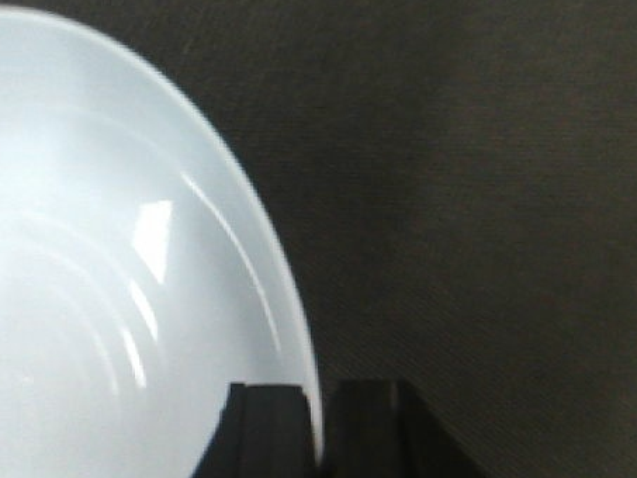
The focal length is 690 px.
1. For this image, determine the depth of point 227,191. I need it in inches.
6.0 inches.
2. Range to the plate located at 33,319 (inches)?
6.3 inches.
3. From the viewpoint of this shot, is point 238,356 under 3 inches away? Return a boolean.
False
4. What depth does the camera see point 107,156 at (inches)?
6.2 inches.
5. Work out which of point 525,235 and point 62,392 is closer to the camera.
Point 62,392.
